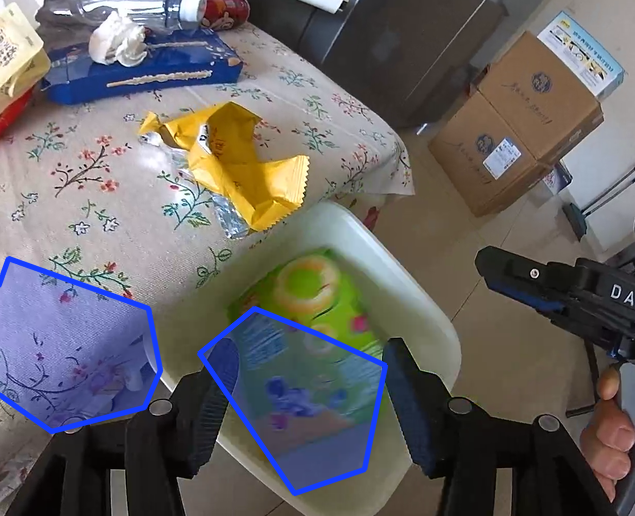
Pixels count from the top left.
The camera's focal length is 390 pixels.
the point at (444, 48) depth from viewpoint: 66.9cm
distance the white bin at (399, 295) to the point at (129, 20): 34.9cm
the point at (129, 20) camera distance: 20.0cm
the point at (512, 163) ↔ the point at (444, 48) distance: 56.2cm
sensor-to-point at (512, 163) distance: 103.8cm
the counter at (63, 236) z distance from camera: 15.0cm
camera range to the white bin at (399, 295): 31.1cm
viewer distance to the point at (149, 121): 19.9cm
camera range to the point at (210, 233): 20.0cm
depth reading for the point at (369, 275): 32.2cm
